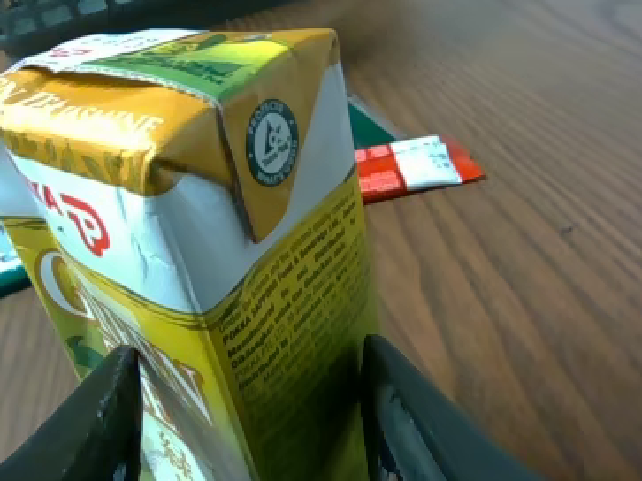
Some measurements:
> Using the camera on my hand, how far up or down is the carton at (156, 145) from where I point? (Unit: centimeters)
I'd say 5.0 cm up.
